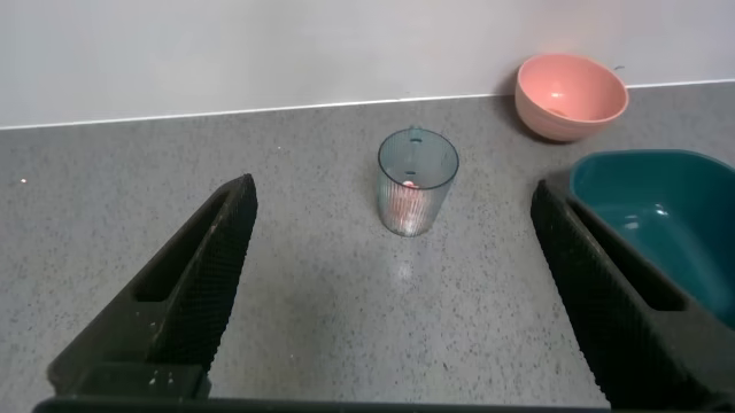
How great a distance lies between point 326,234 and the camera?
45.8cm

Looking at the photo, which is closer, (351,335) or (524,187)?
(351,335)

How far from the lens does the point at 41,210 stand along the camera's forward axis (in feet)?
1.55

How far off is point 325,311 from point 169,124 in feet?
1.26

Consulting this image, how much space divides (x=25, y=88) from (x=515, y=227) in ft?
2.26

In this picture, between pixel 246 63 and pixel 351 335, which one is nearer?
pixel 351 335

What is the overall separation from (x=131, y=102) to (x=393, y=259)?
0.45 meters

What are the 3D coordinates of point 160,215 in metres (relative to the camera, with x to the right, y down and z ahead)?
(-0.255, 0.013, 0.471)

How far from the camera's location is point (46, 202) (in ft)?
1.58

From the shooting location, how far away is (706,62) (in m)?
0.60

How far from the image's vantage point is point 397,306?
0.41 meters

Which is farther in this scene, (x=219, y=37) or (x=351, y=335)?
(x=219, y=37)

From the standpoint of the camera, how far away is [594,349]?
0.09 metres

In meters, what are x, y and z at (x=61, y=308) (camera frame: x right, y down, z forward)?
(-0.328, 0.113, 0.402)

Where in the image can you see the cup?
[417, 181]

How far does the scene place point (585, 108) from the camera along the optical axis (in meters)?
0.54

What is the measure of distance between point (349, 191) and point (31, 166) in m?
0.45

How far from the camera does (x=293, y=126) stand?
0.56 m
